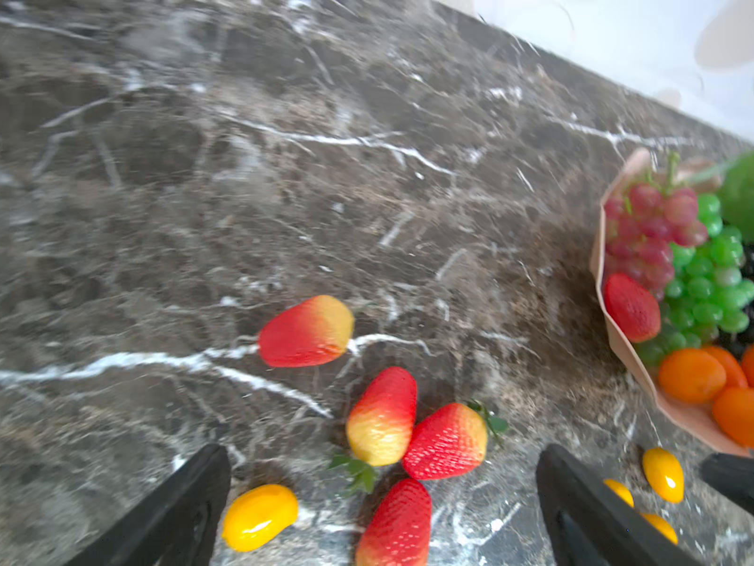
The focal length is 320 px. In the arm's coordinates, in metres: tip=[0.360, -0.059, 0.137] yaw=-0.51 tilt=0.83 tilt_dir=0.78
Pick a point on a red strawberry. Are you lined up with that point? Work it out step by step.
Red strawberry: pixel (394, 543)
Spot straight below the gripper: (324, 427)
Offset right in the image ≈ 0.039 m
Offset up in the image ≈ -0.057 m
Image right, in the arm's axes = (cos(yaw), sin(yaw)) = (cos(-0.51), sin(-0.51)) = (0.873, -0.488)
Image up, in the arm's axes = (-sin(yaw), cos(yaw)) = (0.488, 0.873)
Move = offset right × image right + offset up × image up = 0.039 × (0.873, -0.488) + (-0.057) × (0.488, 0.873) = (0.006, -0.069) m
Target = tip + move = (0.360, -0.059) + (0.006, -0.069) = (0.366, -0.128) m
Length of the move = √(0.006² + (-0.069)²) = 0.069 m
Lined up (within 0.02 m)? 0.069 ≥ 0.02, so no
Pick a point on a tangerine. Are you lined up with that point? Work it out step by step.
Tangerine: pixel (692, 374)
Spot straight below the gripper: (324, 427)
Offset right in the image ≈ 0.283 m
Offset up in the image ≈ 0.030 m
Image right, in the arm's axes = (cos(yaw), sin(yaw)) = (cos(-0.51), sin(-0.51)) = (0.873, -0.488)
Image up, in the arm's axes = (-sin(yaw), cos(yaw)) = (0.488, 0.873)
Move = offset right × image right + offset up × image up = 0.283 × (0.873, -0.488) + 0.030 × (0.488, 0.873) = (0.262, -0.112) m
Target = tip + move = (0.360, -0.059) + (0.262, -0.112) = (0.622, -0.171) m
Length of the move = √(0.262² + (-0.112)²) = 0.285 m
Lined up (within 0.02 m)? 0.285 ≥ 0.02, so no
